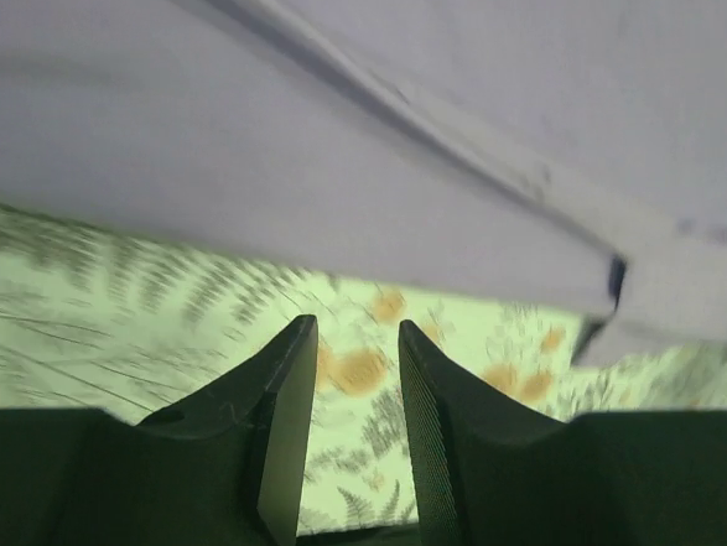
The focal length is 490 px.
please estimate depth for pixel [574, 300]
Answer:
315 mm
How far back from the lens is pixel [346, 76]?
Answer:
187 mm
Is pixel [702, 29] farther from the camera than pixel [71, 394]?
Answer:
Yes
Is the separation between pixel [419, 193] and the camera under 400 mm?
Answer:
Yes
